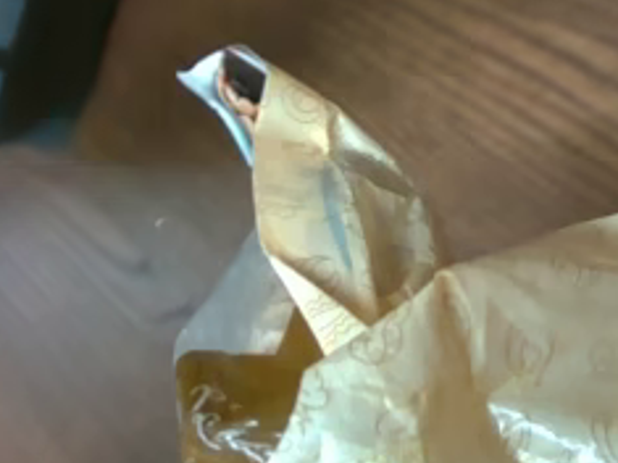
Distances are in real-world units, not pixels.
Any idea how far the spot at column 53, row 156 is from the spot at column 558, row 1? Best guess: 0.303 metres.
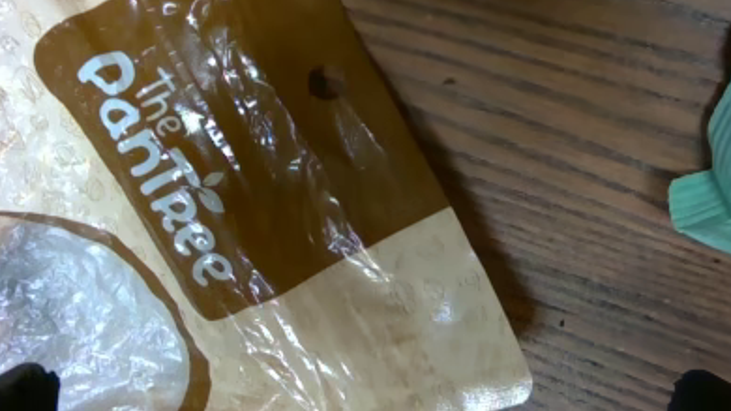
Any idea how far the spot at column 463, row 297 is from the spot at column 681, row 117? Best guess: 0.057 metres.
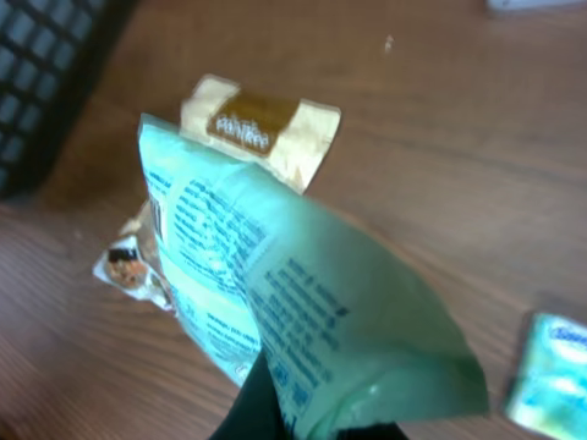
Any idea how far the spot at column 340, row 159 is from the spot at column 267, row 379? Best guess: 0.293 metres.
